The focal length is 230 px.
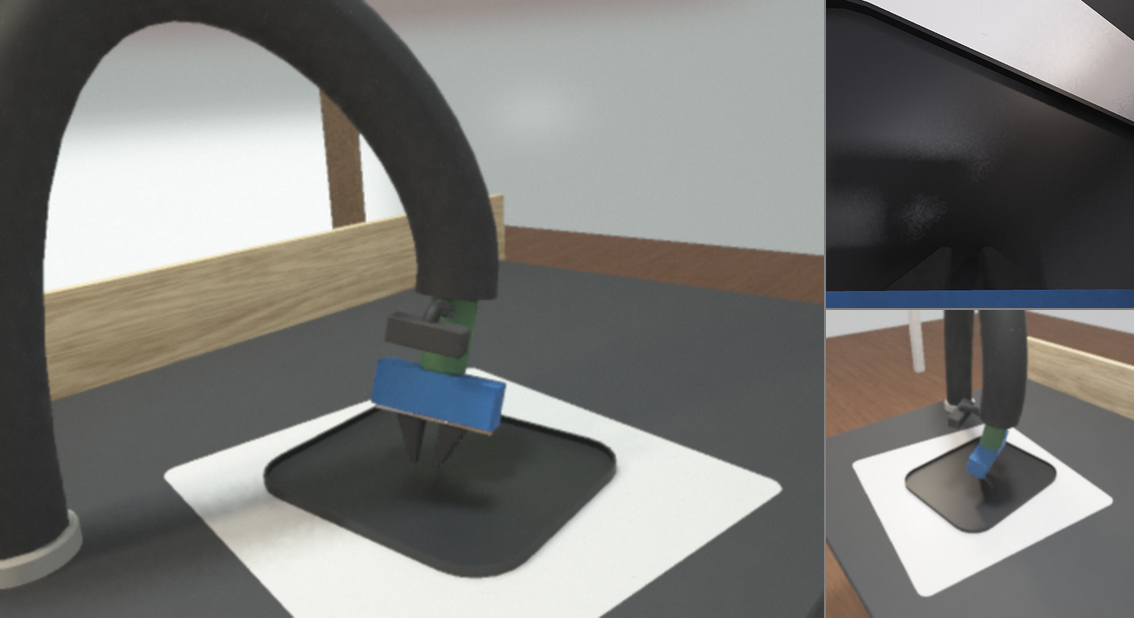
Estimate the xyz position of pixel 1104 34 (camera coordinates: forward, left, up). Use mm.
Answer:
(173, -92, 89)

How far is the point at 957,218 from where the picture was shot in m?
0.129

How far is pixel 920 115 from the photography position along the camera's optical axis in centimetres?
13.3

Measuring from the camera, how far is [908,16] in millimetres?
142

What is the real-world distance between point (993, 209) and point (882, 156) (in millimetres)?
70

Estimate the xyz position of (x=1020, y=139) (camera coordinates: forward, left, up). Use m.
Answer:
(0.144, -0.025, 0.009)

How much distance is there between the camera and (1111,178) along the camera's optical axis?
154 mm

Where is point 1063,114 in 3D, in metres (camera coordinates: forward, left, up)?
(0.153, -0.055, 0.026)

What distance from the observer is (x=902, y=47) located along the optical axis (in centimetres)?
13.6

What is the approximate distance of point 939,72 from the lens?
139 mm

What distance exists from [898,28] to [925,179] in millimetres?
93

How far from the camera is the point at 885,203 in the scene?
122 millimetres

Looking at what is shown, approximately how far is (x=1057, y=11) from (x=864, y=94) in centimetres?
14.6

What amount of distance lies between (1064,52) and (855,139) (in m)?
0.149

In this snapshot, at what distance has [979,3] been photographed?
0.154m

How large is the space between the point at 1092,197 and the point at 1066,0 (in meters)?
0.142

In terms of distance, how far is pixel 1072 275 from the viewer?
5.49 inches
